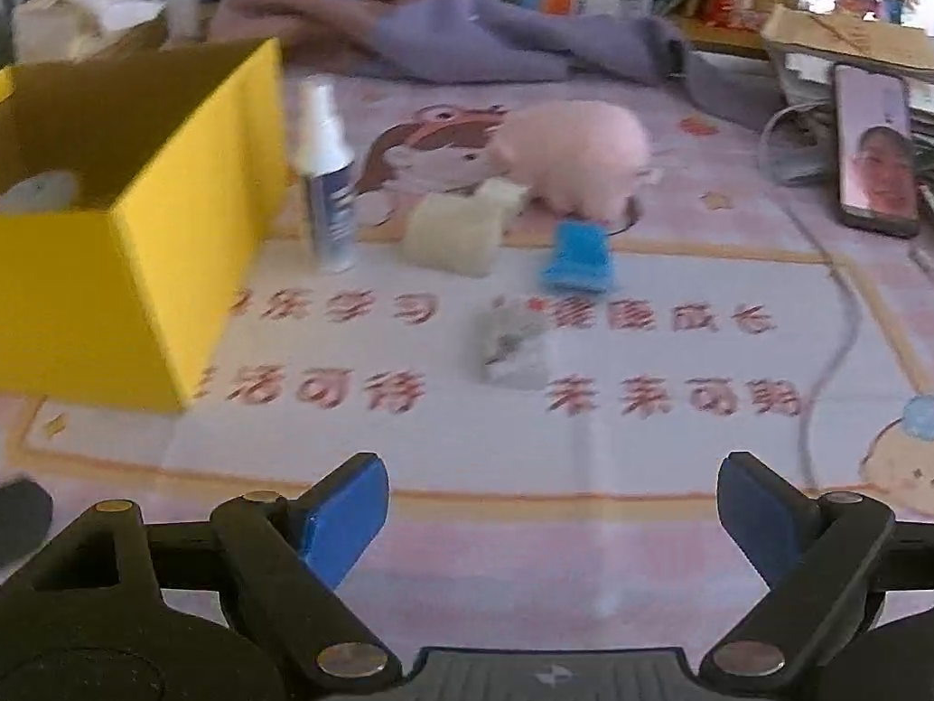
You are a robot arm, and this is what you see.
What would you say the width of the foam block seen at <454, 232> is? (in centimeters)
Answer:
5.8 cm.
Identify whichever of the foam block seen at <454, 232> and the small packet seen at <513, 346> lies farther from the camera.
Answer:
The foam block.
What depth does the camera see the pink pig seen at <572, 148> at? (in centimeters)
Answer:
42.1 cm.
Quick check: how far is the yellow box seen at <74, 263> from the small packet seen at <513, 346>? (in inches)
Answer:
8.4 in.
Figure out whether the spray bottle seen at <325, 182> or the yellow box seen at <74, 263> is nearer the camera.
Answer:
The yellow box.
